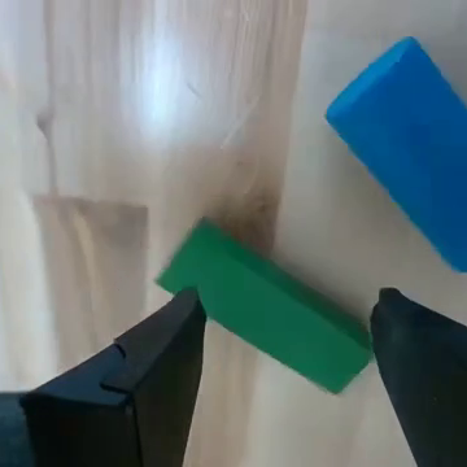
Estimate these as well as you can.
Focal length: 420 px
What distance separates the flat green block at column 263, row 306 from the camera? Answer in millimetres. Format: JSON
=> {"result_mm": 139}
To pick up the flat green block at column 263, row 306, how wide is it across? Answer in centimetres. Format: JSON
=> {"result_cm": 2.7}
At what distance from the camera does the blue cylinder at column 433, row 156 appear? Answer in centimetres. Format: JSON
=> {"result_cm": 10.8}
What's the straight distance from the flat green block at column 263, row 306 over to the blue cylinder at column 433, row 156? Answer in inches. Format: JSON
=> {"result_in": 2.7}
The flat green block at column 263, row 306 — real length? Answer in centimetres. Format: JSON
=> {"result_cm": 7.5}
